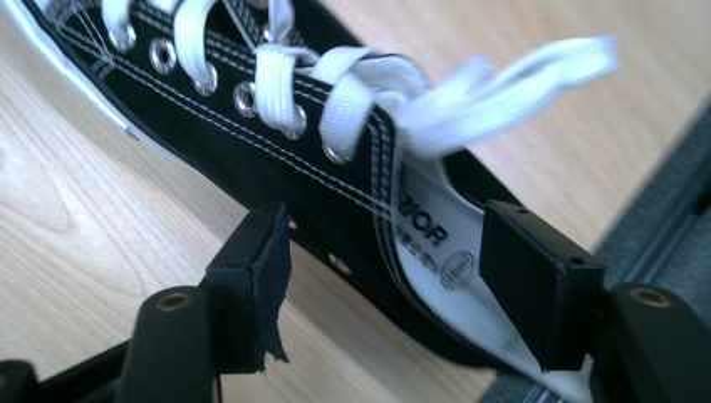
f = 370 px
I'm checking: the spot at <374, 262> further than 0.05 metres from the camera? Reply YES or NO. Answer: YES
Taking 0.1 metres as the threshold, is the spot at <627, 167> beyond it from the camera? Reply YES or NO. Answer: YES
what is distance between the spot at <39, 145> and the sneaker at <319, 168>
Give it in metres. Answer: ~0.124 metres
